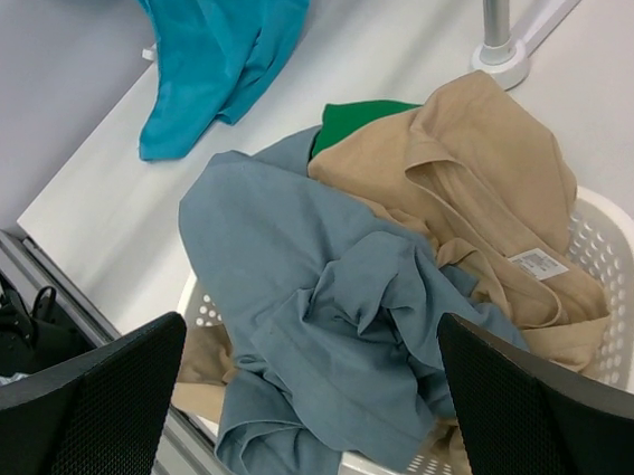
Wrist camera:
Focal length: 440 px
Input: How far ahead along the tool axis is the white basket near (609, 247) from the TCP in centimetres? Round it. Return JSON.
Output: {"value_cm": 13}
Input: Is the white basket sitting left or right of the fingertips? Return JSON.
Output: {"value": "right"}
